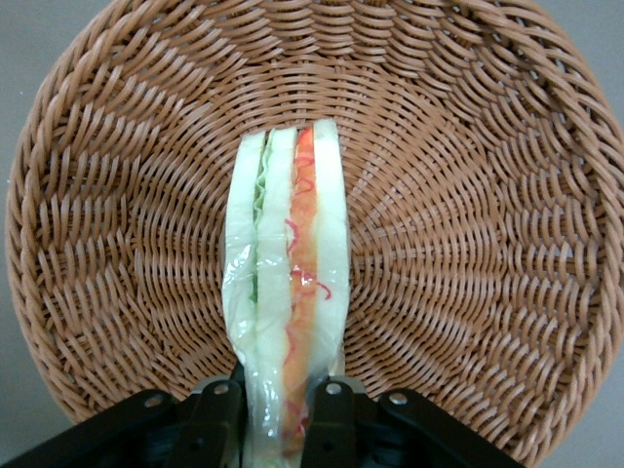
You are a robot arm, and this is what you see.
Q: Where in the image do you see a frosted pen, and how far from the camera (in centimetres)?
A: I don't see the frosted pen anywhere in the frame.
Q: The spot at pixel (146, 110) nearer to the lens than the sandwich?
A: no
